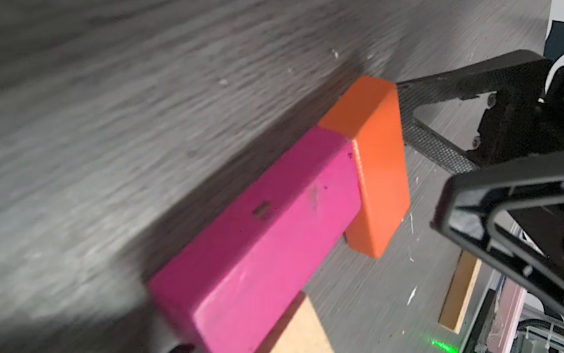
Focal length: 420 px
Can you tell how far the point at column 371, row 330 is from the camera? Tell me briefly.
That's 0.217 m.
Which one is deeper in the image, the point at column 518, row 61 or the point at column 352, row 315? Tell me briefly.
The point at column 352, row 315, it's more distant.
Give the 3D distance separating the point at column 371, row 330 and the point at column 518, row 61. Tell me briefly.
I get 0.142 m.
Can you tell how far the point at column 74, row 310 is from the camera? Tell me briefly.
Approximately 0.091 m.
